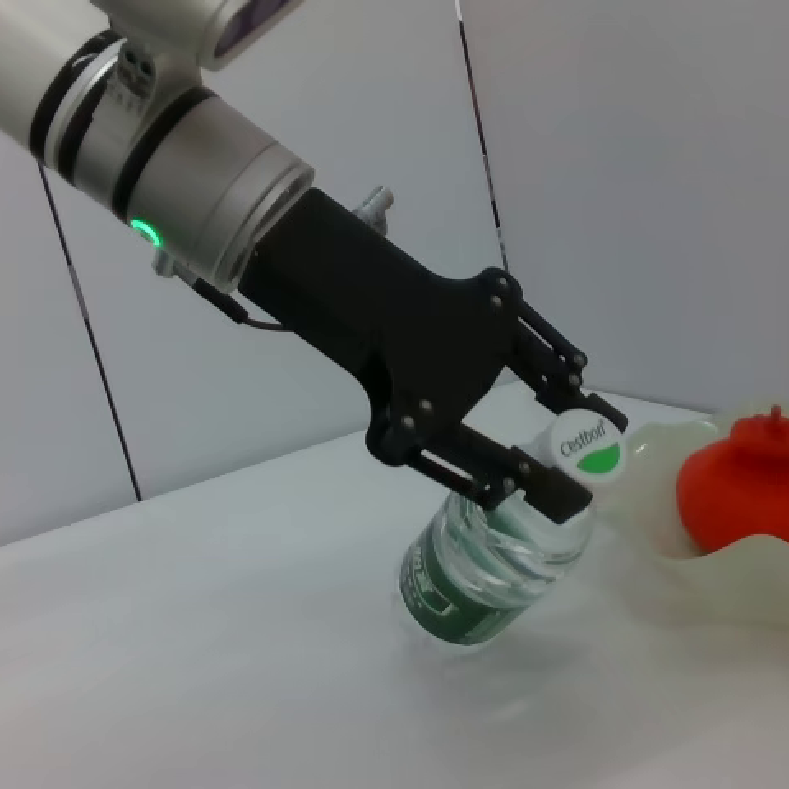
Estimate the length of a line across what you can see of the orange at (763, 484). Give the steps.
Actual span ≈ 6.3 cm
Edges: (763, 534), (764, 414)
Span in pixels = √((764 - 763)² + (534 - 414)²) = 120 px
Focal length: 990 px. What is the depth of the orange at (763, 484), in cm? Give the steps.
Distance from the camera = focal length × actual span / span in pixels = 990 × 6.3 / 120 = 52.0 cm
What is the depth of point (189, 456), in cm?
91.5
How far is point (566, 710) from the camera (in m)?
0.436
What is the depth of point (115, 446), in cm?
88.9
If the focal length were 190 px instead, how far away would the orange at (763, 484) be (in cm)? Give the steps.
Distance from the camera = focal length × actual span / span in pixels = 190 × 6.3 / 120 = 10.0 cm
